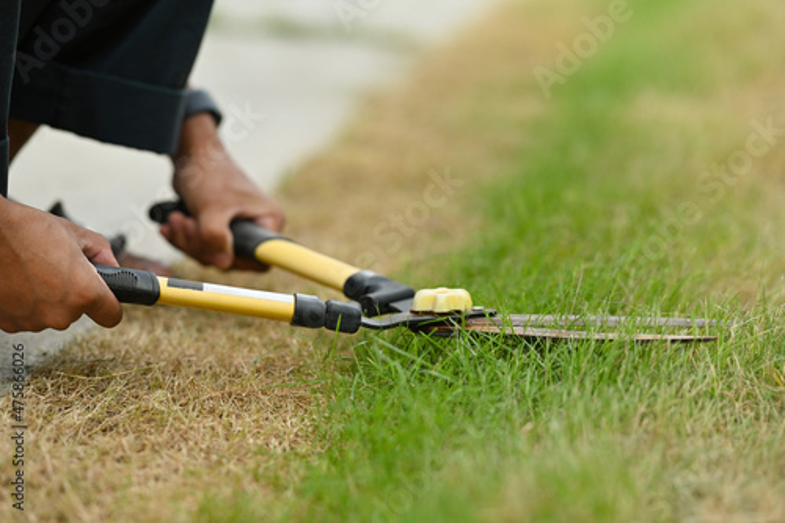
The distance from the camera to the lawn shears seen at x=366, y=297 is 1.18 m.
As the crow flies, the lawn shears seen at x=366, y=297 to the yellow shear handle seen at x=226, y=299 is 0.13 m.
